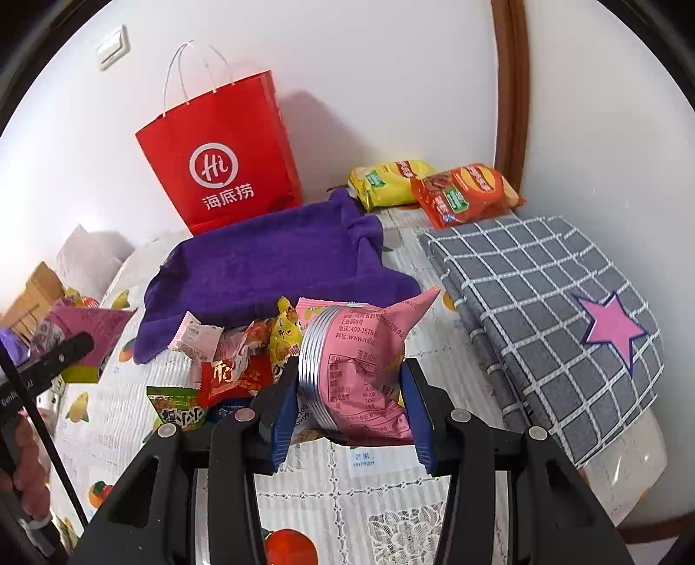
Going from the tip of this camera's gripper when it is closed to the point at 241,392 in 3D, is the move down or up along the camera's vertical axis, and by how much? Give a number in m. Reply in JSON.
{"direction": "down", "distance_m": 0.050}

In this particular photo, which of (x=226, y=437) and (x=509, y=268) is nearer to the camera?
(x=226, y=437)

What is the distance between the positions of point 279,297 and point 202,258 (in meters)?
0.24

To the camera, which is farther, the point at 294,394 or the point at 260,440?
the point at 294,394

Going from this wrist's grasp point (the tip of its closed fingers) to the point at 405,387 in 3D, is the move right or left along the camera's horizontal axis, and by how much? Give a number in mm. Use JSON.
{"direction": "right", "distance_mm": 20}

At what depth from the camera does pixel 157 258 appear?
475 mm

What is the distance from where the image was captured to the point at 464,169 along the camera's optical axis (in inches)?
15.46

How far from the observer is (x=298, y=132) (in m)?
0.45

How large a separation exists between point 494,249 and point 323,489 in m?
0.33

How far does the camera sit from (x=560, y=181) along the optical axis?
1.225 feet

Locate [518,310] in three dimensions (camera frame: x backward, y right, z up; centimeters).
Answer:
(-23.4, 16.8, -1.5)

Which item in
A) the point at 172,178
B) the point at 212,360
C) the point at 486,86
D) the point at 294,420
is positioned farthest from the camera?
the point at 486,86

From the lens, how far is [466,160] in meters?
0.52

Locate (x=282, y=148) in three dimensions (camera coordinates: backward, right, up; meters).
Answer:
(-0.372, -0.113, 0.238)

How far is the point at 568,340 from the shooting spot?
197 millimetres

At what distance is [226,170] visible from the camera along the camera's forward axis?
1.173ft

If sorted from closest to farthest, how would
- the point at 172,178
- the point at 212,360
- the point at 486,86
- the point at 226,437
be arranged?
the point at 226,437 < the point at 212,360 < the point at 172,178 < the point at 486,86

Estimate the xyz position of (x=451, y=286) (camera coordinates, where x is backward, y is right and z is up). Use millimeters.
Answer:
(-292, 112, 12)

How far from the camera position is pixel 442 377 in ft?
0.76

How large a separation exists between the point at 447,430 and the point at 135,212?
2.441ft

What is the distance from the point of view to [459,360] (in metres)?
0.24

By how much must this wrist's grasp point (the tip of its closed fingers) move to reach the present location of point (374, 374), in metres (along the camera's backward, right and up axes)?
(0.033, 0.007, 0.007)

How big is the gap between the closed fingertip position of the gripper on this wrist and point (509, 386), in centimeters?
16.1

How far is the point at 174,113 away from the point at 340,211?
32.0cm

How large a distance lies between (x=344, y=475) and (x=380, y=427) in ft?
0.43

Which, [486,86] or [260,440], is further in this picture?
[486,86]

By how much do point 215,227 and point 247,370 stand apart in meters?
0.33
